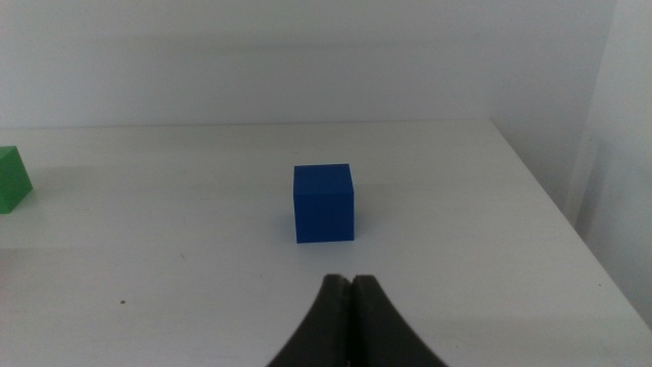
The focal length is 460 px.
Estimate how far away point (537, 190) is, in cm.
47.2
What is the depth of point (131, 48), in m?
0.614
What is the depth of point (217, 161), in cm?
55.5
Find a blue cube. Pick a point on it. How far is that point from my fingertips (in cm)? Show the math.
Where the fingertips would meet: pixel (347, 310), depth ≈ 11.9 cm
Blue cube: pixel (324, 203), depth ≈ 38.3 cm
Ahead = object depth − fingertip depth = 38.3 − 11.9 = 26.4 cm
Right of the fingertips ≈ -0.3 cm
Down from the fingertips ≈ -1.7 cm
Distance = √(ahead² + right² + down²) = √(26.4² + (-0.3)² + (-1.7)²) = 26.5 cm
